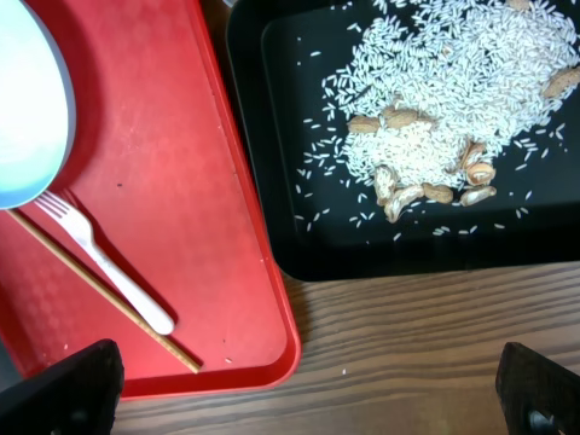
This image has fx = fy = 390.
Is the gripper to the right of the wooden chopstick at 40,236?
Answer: yes
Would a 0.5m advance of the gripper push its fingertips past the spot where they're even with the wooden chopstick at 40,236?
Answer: yes
